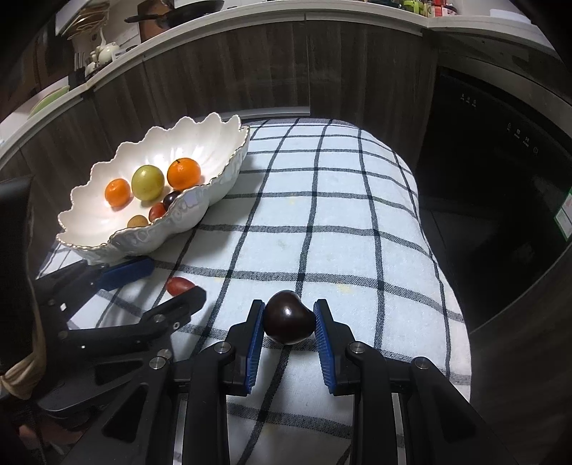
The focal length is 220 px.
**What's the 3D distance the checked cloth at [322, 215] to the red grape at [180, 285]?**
around 14.4 centimeters

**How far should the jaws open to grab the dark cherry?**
around 2.7 centimeters

